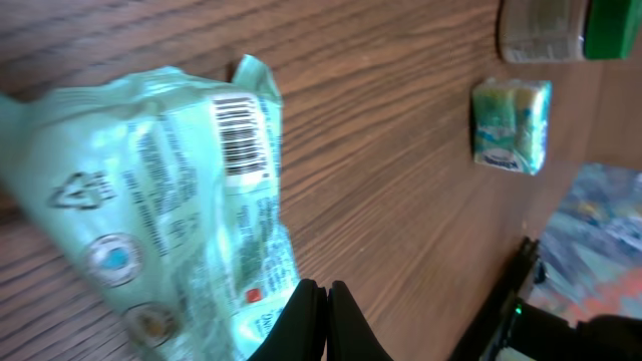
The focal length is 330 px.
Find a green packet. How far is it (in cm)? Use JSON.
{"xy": [172, 202], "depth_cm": 8.9}
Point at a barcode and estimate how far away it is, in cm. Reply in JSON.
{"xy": [242, 135], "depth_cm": 10.4}
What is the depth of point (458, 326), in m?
0.381
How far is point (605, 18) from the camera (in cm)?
22.4
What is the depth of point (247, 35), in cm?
12.3
